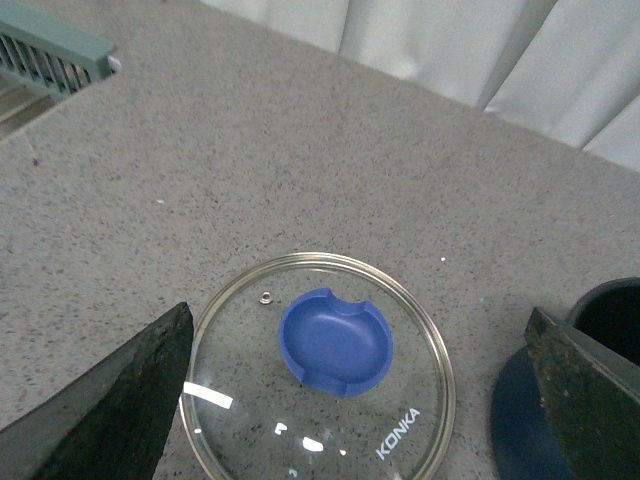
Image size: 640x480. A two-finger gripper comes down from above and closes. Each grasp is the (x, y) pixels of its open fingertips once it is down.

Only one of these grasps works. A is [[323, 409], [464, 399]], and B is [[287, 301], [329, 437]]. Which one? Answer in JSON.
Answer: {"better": "B", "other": "finger_hits_object"}

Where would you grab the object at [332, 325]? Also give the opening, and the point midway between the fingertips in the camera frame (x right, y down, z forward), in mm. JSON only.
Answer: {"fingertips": [[261, 325], [391, 394]], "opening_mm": 83, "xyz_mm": [3, 64, 226]}

